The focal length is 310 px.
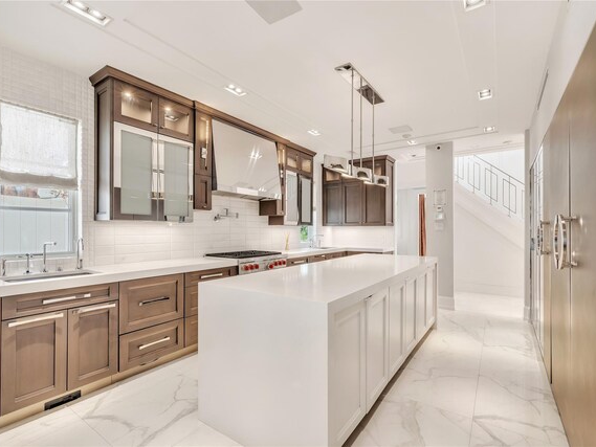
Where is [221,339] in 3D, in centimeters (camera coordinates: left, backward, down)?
(46, -193, 71)

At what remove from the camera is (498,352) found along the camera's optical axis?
10.3ft

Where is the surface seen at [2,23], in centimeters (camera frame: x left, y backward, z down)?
(204, -223, -138)

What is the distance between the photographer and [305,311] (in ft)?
5.18

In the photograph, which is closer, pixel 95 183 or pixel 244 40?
pixel 244 40

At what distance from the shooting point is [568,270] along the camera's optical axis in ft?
5.45

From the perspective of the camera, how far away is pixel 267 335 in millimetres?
1717

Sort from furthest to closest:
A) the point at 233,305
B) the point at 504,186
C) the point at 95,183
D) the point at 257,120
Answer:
the point at 504,186 → the point at 257,120 → the point at 95,183 → the point at 233,305

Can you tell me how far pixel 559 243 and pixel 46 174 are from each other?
3.70 meters

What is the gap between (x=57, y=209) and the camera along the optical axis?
2.85 metres

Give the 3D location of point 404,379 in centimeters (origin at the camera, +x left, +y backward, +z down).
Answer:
(-89, -258, 129)

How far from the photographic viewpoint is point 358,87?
10.3ft

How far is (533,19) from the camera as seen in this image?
2093 millimetres

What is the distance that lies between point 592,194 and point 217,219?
12.4 ft

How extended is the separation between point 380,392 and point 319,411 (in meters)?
0.80

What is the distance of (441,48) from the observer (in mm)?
2439

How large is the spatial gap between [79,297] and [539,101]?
4595mm

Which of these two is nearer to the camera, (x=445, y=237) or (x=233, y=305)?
(x=233, y=305)

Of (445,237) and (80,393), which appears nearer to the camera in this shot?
(80,393)

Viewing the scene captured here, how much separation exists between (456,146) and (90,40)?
5199 millimetres

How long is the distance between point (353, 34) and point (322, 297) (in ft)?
6.24

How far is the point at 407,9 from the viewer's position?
2.02 m

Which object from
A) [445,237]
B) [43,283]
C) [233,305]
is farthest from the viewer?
[445,237]
